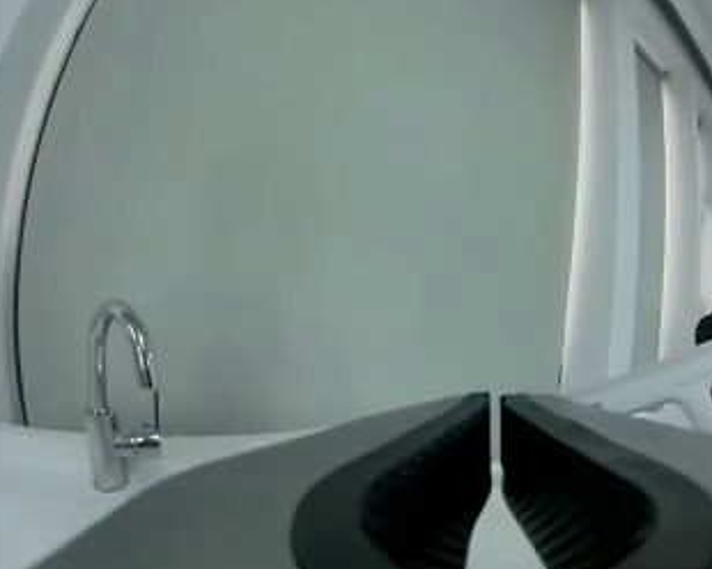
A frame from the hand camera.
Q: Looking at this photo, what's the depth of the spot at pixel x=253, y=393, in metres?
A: Its depth is about 0.791 m.
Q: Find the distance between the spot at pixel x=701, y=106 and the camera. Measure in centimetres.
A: Close to 149.0 cm.
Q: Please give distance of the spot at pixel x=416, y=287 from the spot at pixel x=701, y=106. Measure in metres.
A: It's about 2.751 m.
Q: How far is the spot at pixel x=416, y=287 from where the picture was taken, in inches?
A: Looks like 36.4 in.
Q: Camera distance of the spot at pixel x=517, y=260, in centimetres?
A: Approximately 105.9 cm.
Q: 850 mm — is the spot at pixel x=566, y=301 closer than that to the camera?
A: no
